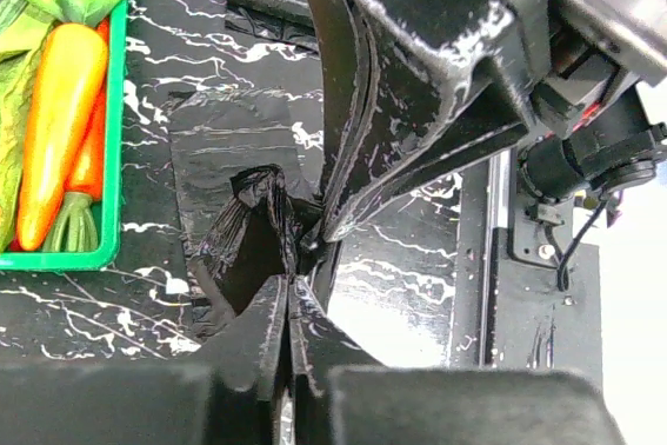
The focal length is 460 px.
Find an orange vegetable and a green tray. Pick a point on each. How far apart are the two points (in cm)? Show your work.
Orange vegetable: pixel (72, 68), depth ≈ 33.9 cm
Green tray: pixel (106, 212), depth ≈ 33.3 cm
Gap in the image plane ≈ 11.1 cm
Depth gap = 33.9 - 33.3 = 0.6 cm
Distance = √(gap in the image plane² + depth gap²) = √(11.1² + 0.6²) = 11.1 cm
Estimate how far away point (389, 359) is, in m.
0.410
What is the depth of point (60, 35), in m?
0.342
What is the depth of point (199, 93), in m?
0.432
